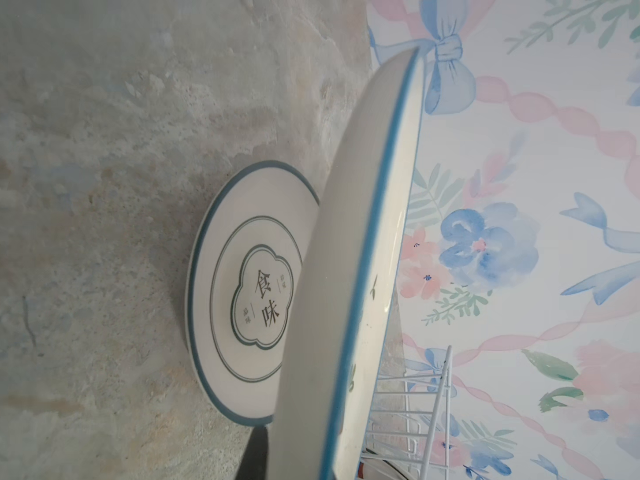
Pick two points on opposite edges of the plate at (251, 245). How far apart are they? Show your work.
Physical size ≈ 15.6 cm
Edges: (216, 407), (270, 161)
Size in pixels = sqrt((270 - 216)^2 + (407 - 161)^2) = 252 px
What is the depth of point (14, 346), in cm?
11.2
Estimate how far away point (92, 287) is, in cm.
13.4
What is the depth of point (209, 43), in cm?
18.2
